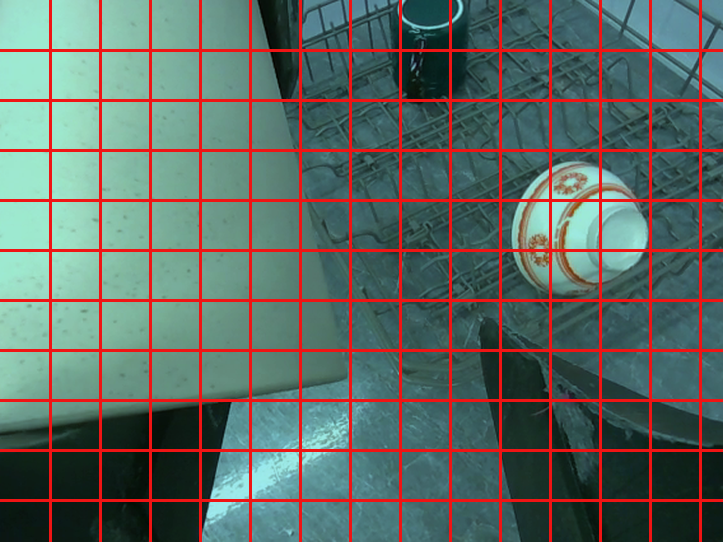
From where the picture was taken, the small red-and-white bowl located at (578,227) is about 37.0cm away.
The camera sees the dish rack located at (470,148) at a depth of 54.5cm.
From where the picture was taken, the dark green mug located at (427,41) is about 51.3cm away.
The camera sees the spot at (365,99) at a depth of 60.5cm.
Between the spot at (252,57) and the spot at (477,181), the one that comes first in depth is the spot at (252,57).
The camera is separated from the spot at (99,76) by 8.3cm.
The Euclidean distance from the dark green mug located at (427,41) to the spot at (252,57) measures 46.3cm.
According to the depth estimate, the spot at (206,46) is 9.5cm from the camera.
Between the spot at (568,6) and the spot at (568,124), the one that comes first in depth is the spot at (568,124).
